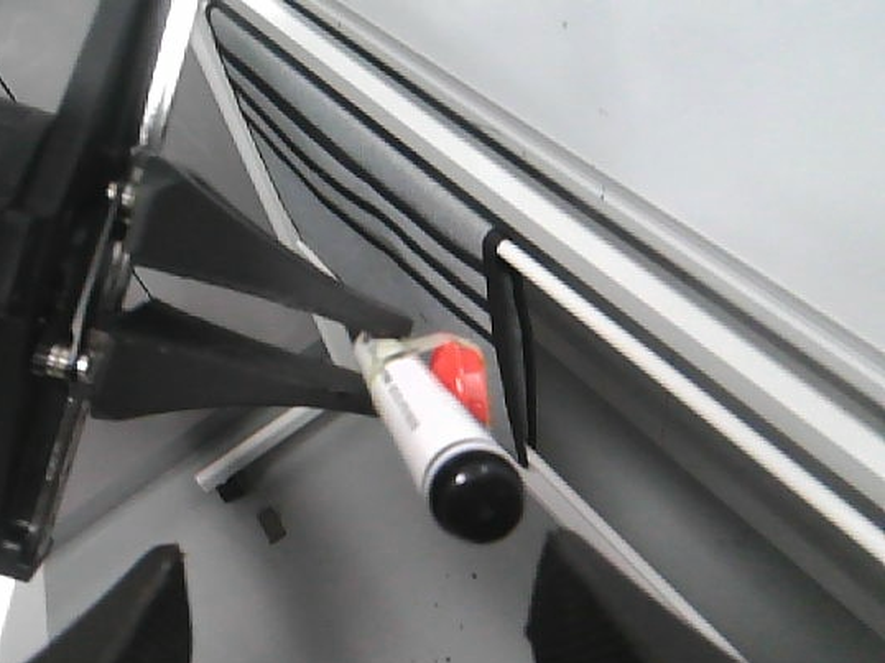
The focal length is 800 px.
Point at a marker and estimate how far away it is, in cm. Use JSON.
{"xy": [466, 477], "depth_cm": 12.0}
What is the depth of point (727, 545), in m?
1.022
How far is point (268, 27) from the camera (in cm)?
58.2
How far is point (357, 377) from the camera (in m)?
0.206
